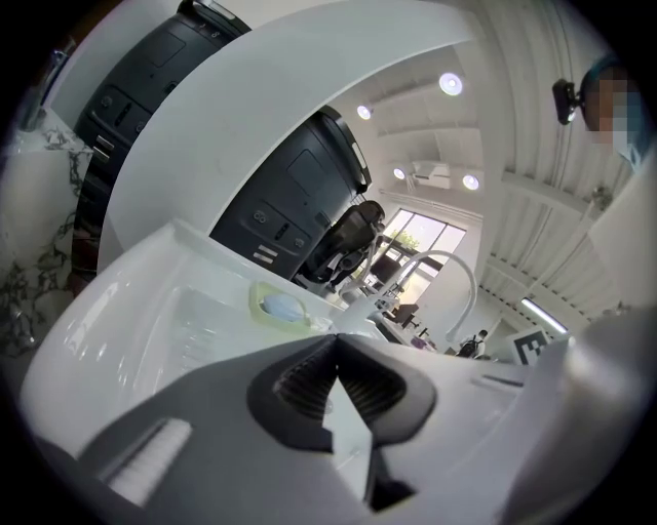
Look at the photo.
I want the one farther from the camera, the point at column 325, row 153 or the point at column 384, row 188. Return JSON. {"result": "point at column 384, row 188"}
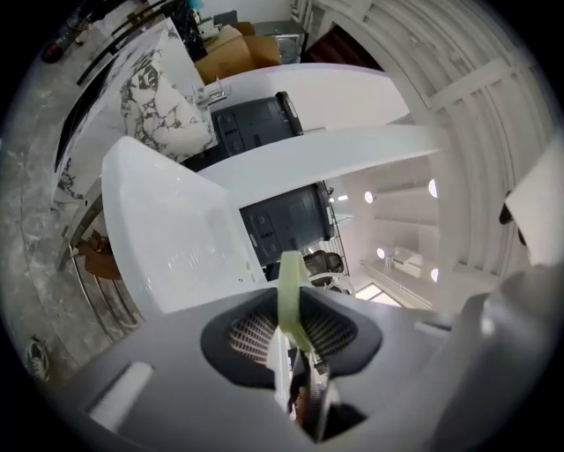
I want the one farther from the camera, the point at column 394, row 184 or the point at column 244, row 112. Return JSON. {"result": "point at column 394, row 184"}
